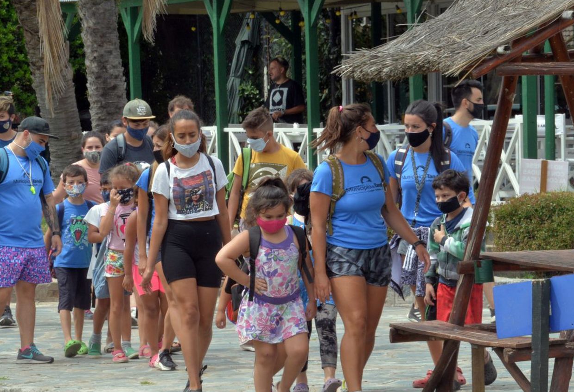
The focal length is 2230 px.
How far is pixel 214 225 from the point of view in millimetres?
14177

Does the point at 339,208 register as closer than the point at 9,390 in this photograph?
Yes

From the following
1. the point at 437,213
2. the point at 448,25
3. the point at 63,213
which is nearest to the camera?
the point at 448,25

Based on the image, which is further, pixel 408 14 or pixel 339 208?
pixel 408 14

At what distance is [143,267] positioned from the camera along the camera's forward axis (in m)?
14.6

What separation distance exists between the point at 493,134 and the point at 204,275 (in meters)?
2.21

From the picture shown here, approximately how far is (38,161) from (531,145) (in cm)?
941

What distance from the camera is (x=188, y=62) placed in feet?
163

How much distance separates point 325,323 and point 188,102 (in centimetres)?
359

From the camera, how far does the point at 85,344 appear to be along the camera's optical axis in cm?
1813

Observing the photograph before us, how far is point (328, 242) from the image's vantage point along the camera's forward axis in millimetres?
12715

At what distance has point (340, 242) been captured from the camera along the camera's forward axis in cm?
1263

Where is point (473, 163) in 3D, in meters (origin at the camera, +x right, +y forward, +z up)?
(2.21, 26.51, 0.39)

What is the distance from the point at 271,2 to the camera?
36.5m

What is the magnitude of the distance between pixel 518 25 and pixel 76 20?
93.7 feet

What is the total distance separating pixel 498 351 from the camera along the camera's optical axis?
10928 millimetres

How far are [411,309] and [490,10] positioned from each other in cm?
758

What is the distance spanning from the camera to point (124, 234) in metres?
17.2

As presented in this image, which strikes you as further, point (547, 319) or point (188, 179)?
point (188, 179)

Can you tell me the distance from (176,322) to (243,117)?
32.1 meters

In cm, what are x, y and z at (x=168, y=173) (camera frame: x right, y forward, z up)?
(-74, 1398, 14)

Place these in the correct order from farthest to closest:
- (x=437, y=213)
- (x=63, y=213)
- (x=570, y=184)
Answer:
(x=570, y=184) > (x=63, y=213) > (x=437, y=213)

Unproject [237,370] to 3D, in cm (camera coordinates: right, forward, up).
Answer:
(-36, 1618, -126)
